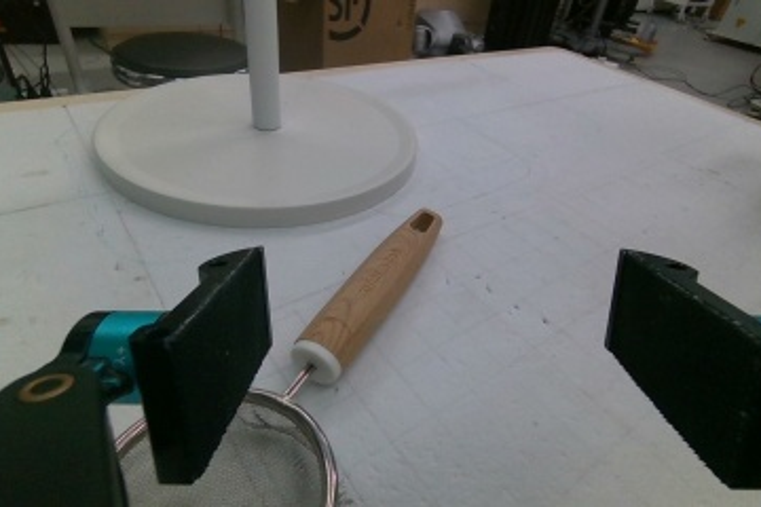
Prompt: Quick one: is the handle at 335,336 under 1 centimetre wide? Return a boolean.
Response: False

Prompt: Estimate depth: the handle at 335,336. (in centimetres) Roughly is fine.
Response: 17

